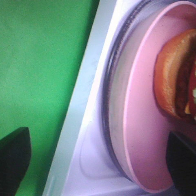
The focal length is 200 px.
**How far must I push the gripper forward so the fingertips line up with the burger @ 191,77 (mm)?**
Around 87 millimetres to go.

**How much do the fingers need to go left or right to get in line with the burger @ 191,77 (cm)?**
8.8 centimetres right to line up with the burger @ 191,77.

